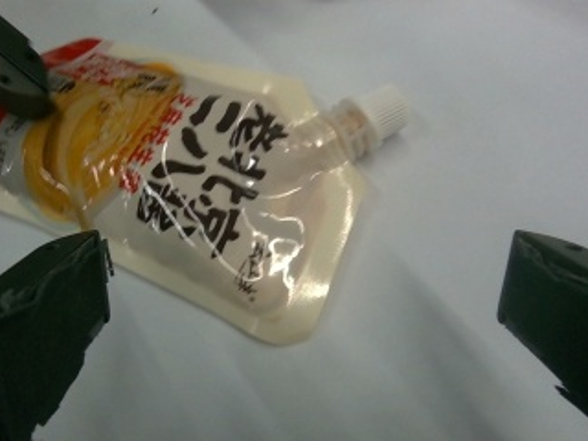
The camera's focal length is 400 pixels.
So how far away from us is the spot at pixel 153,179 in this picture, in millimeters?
136 mm
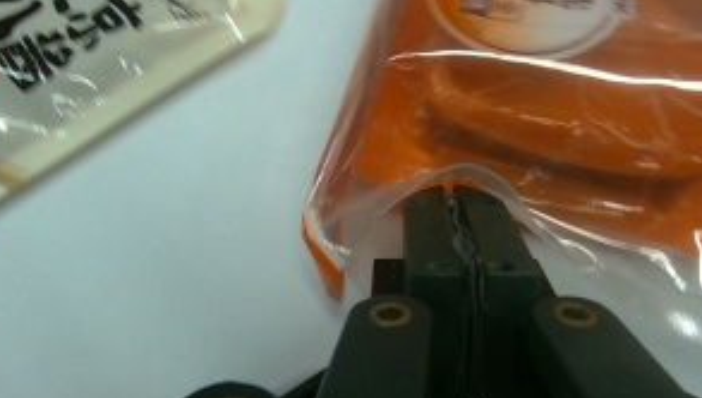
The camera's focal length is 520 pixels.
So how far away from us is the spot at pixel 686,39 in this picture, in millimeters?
97 mm
